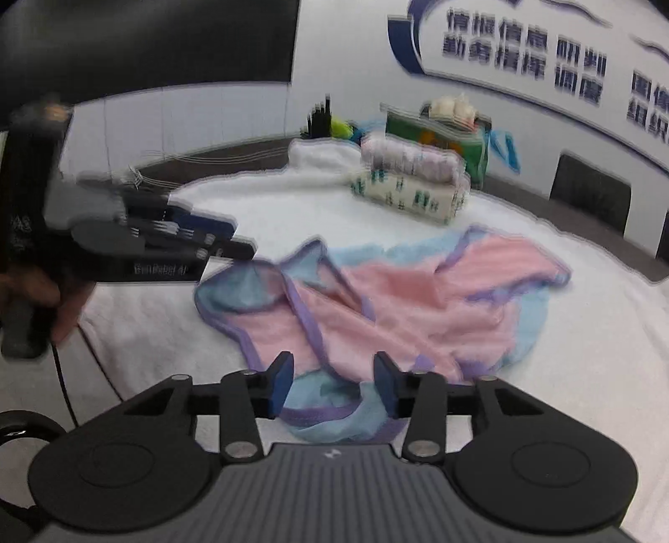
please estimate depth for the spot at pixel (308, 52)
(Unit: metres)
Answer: about 2.222 m
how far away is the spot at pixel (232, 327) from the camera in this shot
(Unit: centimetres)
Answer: about 22.9 cm
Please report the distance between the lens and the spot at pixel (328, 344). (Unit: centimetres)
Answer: about 19.7 cm
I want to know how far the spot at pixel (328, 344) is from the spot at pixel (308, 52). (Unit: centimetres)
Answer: about 291.7 cm
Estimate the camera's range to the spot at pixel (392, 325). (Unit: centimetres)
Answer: about 21.8 cm
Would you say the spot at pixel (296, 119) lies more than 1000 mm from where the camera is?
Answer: yes
